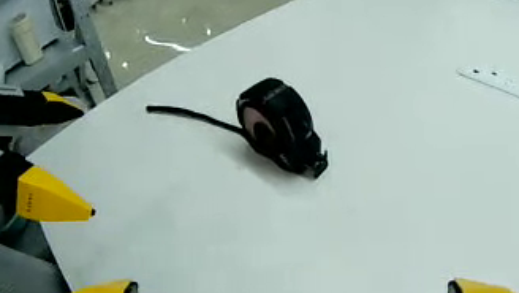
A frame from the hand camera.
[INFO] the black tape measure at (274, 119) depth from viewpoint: 32 centimeters
